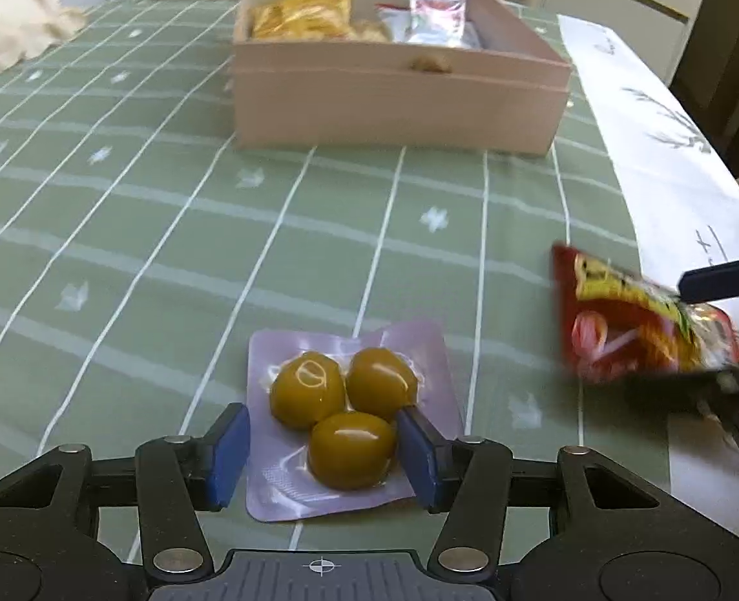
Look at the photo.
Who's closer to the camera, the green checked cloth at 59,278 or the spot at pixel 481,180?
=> the green checked cloth at 59,278
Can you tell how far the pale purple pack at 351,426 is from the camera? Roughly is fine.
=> 6 inches
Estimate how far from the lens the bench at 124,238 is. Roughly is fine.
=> 8 inches
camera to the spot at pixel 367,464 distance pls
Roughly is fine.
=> 6 inches
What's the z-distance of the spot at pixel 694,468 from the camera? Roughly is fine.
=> 7 inches
